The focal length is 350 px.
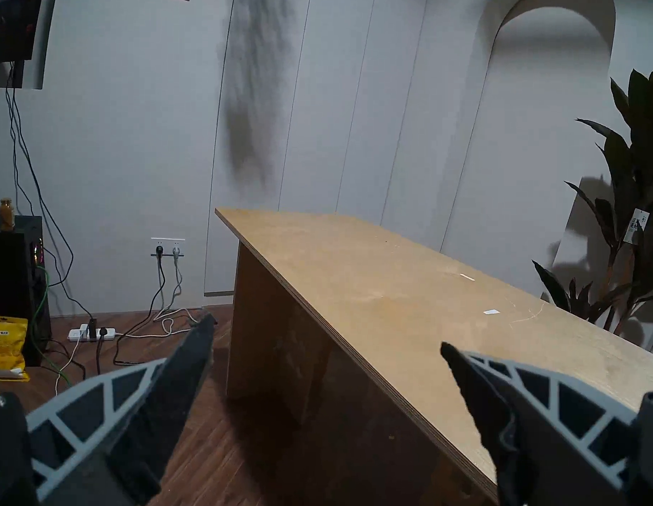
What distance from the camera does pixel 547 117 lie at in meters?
1.671

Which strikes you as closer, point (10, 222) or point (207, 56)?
point (10, 222)

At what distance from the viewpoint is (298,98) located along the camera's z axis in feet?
6.325

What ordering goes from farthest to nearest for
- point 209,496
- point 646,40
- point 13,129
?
point 13,129 → point 646,40 → point 209,496

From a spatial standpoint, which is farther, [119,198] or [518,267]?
[518,267]

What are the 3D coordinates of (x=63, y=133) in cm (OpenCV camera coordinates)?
(-119.5, -54.2, 143.6)

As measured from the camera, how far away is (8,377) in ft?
3.875

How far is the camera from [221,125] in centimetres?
177.9

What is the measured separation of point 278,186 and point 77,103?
1088 mm

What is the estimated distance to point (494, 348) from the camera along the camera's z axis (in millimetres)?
531

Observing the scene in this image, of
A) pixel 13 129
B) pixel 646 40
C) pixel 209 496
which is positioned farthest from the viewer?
pixel 13 129

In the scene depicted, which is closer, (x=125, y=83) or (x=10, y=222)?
(x=10, y=222)

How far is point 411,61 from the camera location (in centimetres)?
221.9

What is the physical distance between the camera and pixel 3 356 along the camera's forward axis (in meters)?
1.184

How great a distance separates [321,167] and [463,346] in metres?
1.787

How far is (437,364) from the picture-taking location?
46.4 cm

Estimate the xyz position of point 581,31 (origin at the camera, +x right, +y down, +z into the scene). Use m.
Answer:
(1.284, -1.128, 1.473)

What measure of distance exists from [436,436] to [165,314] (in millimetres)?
1899

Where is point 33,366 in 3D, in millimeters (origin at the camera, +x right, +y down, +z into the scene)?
(-1253, 478, 1303)

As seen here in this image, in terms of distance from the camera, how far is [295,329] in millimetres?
1333

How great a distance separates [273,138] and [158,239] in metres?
0.830

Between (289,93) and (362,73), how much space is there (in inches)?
19.94

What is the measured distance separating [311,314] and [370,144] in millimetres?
1922
